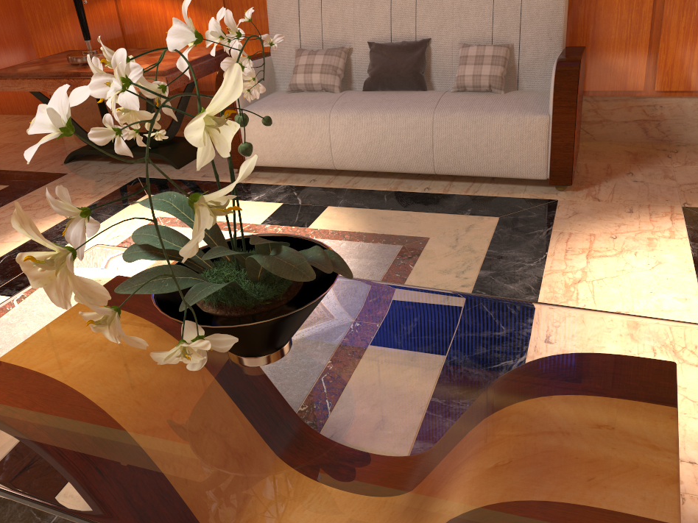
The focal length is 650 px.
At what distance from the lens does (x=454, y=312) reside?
1286 mm

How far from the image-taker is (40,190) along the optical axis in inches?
144

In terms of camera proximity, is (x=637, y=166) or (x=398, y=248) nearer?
(x=398, y=248)

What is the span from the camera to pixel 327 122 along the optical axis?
3233 mm

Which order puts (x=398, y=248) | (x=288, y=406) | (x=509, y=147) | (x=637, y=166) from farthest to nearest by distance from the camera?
(x=637, y=166) > (x=509, y=147) > (x=398, y=248) > (x=288, y=406)

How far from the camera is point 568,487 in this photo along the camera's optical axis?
89cm

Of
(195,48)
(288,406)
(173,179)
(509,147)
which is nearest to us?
(288,406)

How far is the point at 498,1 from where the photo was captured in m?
3.11

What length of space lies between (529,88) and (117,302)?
2433 mm

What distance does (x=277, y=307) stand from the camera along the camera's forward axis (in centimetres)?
111

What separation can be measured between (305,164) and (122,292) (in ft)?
7.99

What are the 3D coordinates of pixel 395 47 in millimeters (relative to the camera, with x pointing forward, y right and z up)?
(3295, 235, 1095)

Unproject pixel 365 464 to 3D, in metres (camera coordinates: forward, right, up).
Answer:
(0.96, 0.02, -0.29)

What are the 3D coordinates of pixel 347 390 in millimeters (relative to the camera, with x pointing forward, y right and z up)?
(1106, -2, -218)

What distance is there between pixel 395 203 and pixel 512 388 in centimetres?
203

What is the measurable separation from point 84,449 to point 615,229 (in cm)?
221

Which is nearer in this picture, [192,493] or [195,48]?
[192,493]

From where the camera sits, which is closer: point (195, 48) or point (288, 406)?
point (288, 406)

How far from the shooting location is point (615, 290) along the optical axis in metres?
2.22

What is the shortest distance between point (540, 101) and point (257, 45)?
6.03 ft

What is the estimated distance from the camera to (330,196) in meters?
3.20

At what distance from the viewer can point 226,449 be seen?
1.01 metres

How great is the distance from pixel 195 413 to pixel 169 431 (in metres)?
0.05
